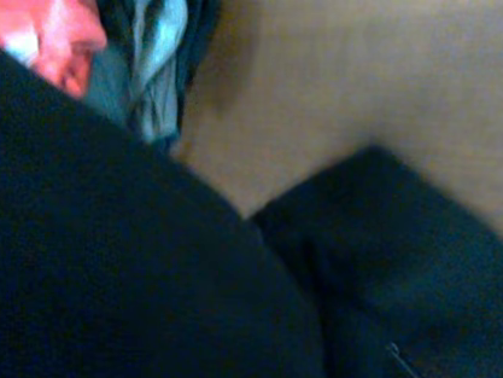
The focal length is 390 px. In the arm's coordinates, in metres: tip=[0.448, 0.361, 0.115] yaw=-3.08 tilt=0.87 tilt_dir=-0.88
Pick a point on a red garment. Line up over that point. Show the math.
Red garment: pixel (50, 30)
Going straight down, the gripper lands at: (413, 336)
Offset right in the picture: about -0.200 m
Offset up in the picture: about 0.199 m
Picture right, in the arm's axes = (cos(yaw), sin(yaw)) = (cos(-3.08), sin(-3.08)) = (-0.998, -0.062)
Picture up, in the arm's axes = (-sin(yaw), cos(yaw)) = (0.062, -0.998)
Move = offset right * picture right + offset up * picture up = -0.200 * (-0.998, -0.062) + 0.199 * (0.062, -0.998) = (0.212, -0.186) m
New position = tip + move = (0.448, 0.361) + (0.212, -0.186) = (0.660, 0.175) m
Length of the move = sqrt(0.212^2 + (-0.186)^2) = 0.282 m
Already lined up (within 0.02 m)? 0.282 >= 0.02, so no
